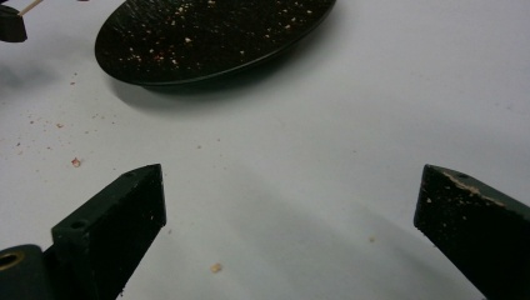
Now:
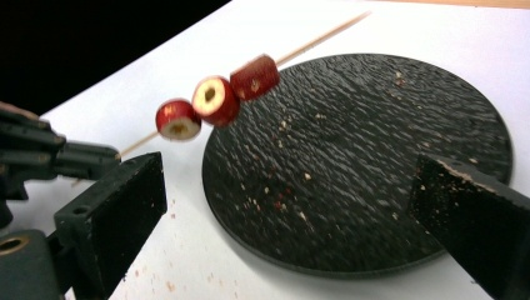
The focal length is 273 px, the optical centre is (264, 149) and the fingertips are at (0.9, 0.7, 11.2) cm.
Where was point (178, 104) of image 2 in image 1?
out of view
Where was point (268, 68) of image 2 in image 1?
out of view
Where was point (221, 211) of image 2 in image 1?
[105, 61]
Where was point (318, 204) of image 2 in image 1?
[190, 55]
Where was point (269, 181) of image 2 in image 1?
[155, 46]
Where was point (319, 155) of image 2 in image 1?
[202, 27]
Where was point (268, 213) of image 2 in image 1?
[146, 61]
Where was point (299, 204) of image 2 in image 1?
[174, 56]
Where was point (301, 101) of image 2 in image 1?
out of view
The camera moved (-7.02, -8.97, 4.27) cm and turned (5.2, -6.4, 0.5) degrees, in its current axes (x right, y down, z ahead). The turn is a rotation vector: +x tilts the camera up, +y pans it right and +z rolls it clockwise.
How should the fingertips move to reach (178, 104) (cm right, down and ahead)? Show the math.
Same point in image 1: out of view, so can't triangulate
Depth: about 17.5 cm
Right of the camera = (x - centre x) * depth / focal length = (178 - 264) * 17.5 / 273 = -5.5 cm
Down from the camera = (y - centre y) * depth / focal length = (104 - 149) * 17.5 / 273 = -2.9 cm
From the fingertips = (right, down, depth) - fingertips = (-5.5, -2.9, 17.5) - (0.9, 0.7, 11.2) = (-6.4, -3.6, 6.3) cm
If I closed now, would that point be between the fingertips? no
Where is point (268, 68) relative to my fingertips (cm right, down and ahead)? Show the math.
Same point in image 1: out of view, so can't triangulate
Depth: about 15.5 cm
Right of the camera = (x - centre x) * depth / focal length = (268 - 264) * 15.5 / 273 = 0.2 cm
Down from the camera = (y - centre y) * depth / focal length = (68 - 149) * 15.5 / 273 = -4.6 cm
From the fingertips = (right, down, depth) - fingertips = (0.2, -4.6, 15.5) - (0.9, 0.7, 11.2) = (-0.7, -5.3, 4.3) cm
If I closed now, would that point be between the fingertips? no
